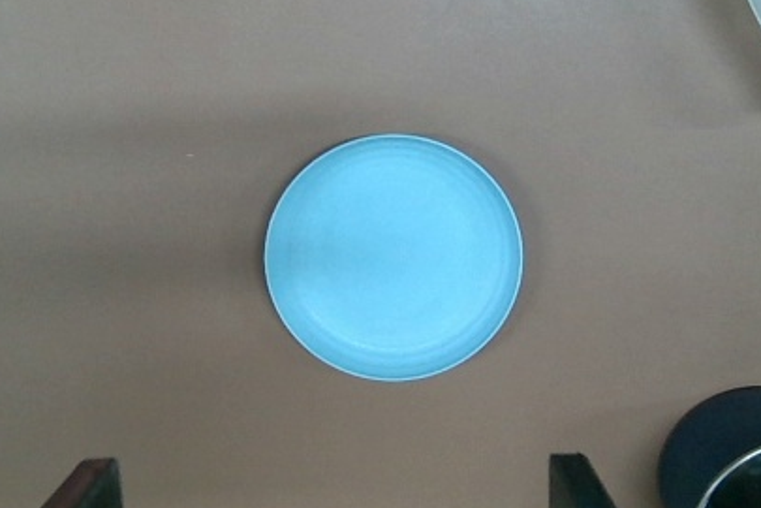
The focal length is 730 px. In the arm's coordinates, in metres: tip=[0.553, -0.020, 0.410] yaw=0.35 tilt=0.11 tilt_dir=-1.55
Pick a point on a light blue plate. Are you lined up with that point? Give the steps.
Light blue plate: pixel (395, 256)
Spot straight below the gripper: (385, 161)
Offset right in the image ≈ 0.008 m
Offset up in the image ≈ -0.078 m
Image right, in the arm's axes = (cos(yaw), sin(yaw)) = (cos(0.35), sin(0.35)) = (0.939, 0.343)
Image up, in the arm's axes = (-sin(yaw), cos(yaw)) = (-0.343, 0.939)
Move = offset right × image right + offset up × image up = 0.008 × (0.939, 0.343) + (-0.078) × (-0.343, 0.939) = (0.034, -0.070) m
New position = tip + move = (0.553, -0.020) + (0.034, -0.070) = (0.587, -0.090) m
Distance to move = √(0.034² + (-0.070)²) = 0.078 m
Lined up (within 0.02 m)? 0.078 ≥ 0.02, so no
